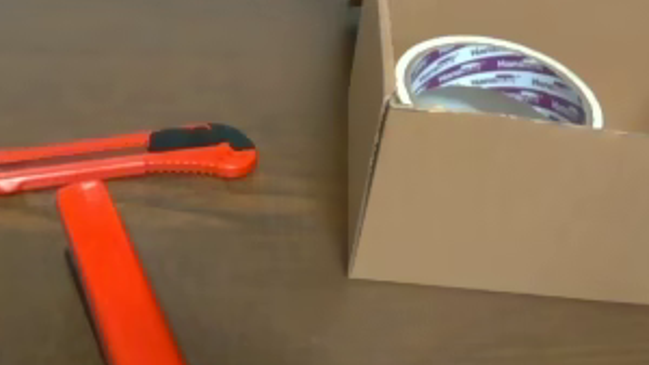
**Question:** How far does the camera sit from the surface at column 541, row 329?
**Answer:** Its depth is about 0.303 metres.

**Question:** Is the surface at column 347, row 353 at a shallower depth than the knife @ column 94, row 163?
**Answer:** yes

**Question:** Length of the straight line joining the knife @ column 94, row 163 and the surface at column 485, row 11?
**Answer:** I get 0.216 metres.

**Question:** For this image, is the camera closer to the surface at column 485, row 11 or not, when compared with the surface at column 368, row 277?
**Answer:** no

